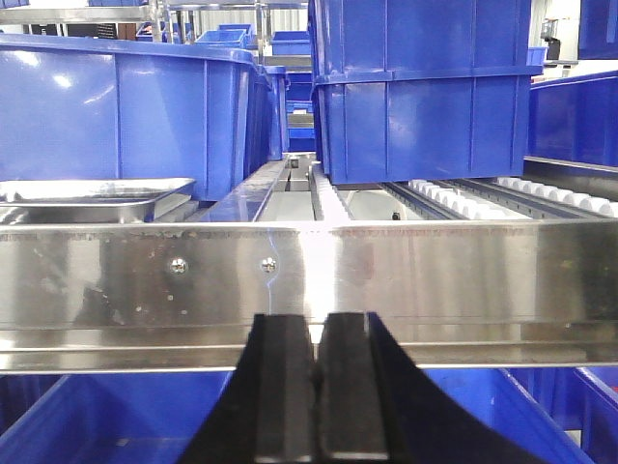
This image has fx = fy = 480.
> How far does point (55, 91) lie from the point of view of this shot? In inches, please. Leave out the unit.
20.9
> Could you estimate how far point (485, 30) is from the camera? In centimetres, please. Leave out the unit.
71.9
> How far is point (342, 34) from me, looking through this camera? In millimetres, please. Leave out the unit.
724
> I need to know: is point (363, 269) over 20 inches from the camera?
No
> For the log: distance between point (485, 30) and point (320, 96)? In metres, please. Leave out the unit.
0.265
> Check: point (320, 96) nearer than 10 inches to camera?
No
